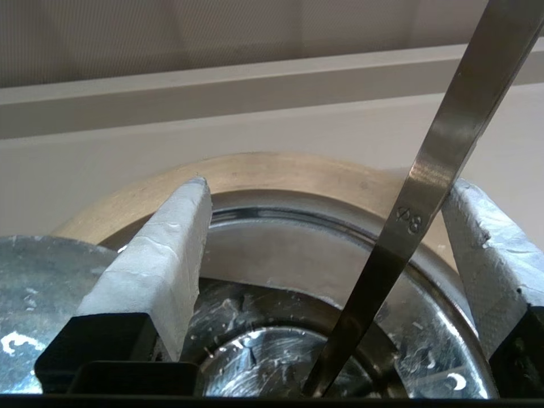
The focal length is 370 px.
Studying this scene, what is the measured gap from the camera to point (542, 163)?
0.807ft

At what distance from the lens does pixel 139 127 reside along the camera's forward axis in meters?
0.298

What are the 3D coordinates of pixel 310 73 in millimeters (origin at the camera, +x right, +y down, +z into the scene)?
(30, -101, 283)

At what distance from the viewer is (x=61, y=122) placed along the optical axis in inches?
11.60

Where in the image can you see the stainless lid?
(439, 352)

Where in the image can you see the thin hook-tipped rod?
(439, 165)

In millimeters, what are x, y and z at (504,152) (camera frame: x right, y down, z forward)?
(167, -37, 253)

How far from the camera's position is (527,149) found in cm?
25.4

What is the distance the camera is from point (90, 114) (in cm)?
29.3

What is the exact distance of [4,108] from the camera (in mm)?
287

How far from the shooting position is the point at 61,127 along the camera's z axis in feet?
0.974

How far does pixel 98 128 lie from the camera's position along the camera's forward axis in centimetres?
29.9
